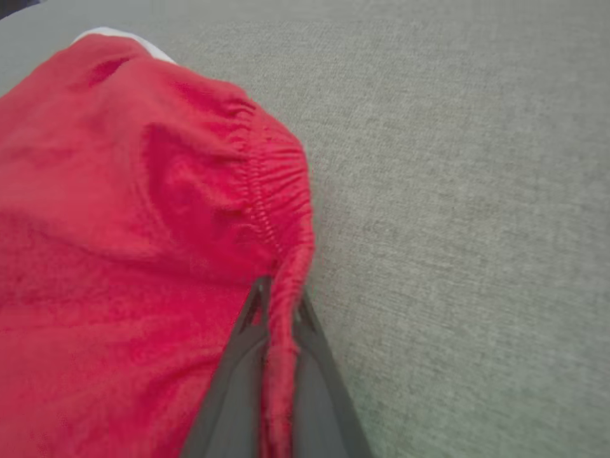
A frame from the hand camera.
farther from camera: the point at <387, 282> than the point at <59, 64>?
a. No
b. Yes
a
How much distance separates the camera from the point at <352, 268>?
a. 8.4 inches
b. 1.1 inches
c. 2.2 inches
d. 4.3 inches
d
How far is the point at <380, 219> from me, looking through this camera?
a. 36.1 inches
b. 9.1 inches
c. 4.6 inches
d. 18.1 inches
c
